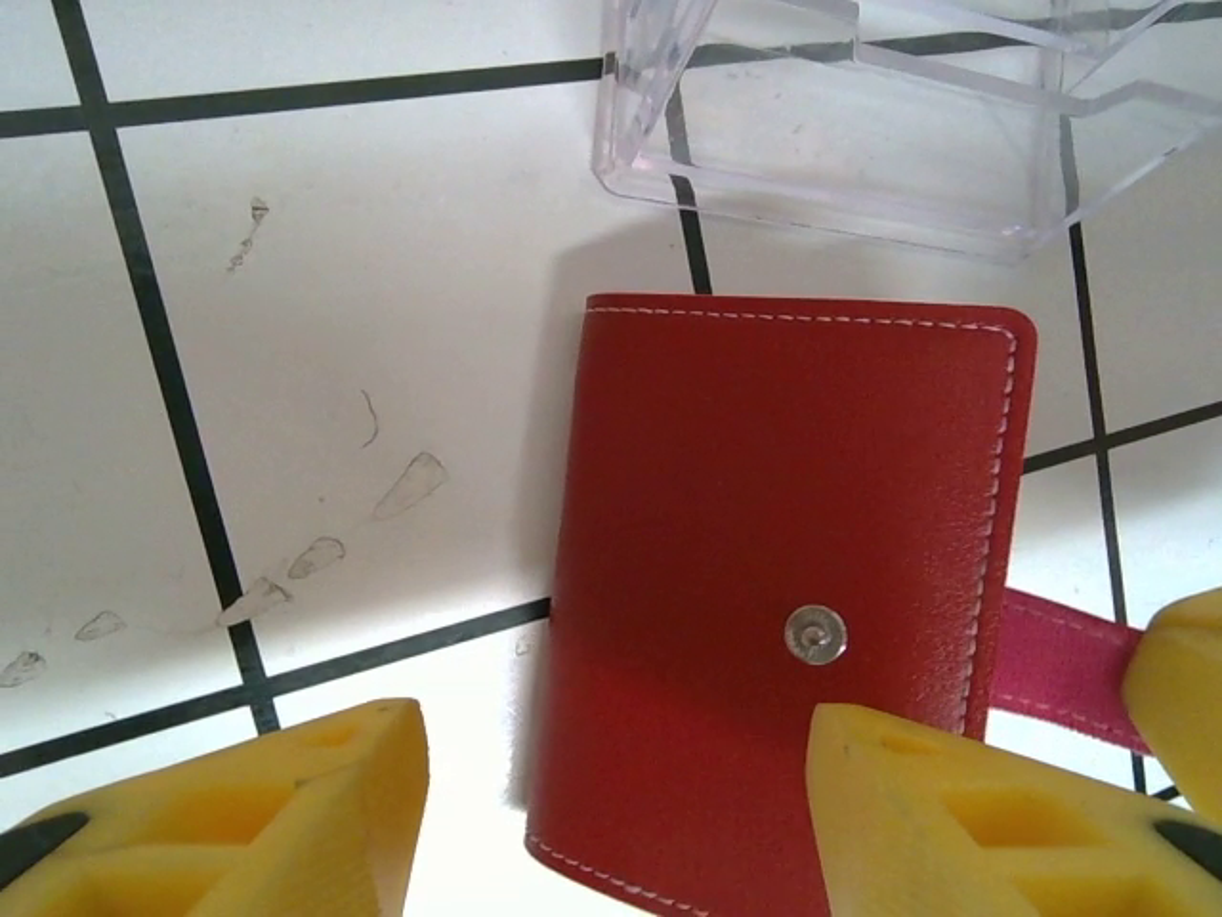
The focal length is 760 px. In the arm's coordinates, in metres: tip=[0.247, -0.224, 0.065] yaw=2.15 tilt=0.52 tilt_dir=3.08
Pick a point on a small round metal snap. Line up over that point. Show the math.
Small round metal snap: pixel (814, 633)
Where the gripper would land: (522, 624)
Offset right in the picture ≈ 0.036 m
Offset up in the picture ≈ 0.008 m
Picture right, in the arm's axes = (cos(yaw), sin(yaw)) = (cos(2.15), sin(2.15)) = (-0.547, 0.837)
Picture up, in the arm's axes = (-sin(yaw), cos(yaw)) = (-0.837, -0.547)
Move = offset right * picture right + offset up * picture up = 0.036 * (-0.547, 0.837) + 0.008 * (-0.837, -0.547) = (-0.026, 0.026) m
New position = tip + move = (0.247, -0.224) + (-0.026, 0.026) = (0.221, -0.198) m
Distance to move = sqrt((-0.026)^2 + 0.026^2) = 0.037 m
Lined up before moving (within 0.02 m)? 0.037 >= 0.02, so no
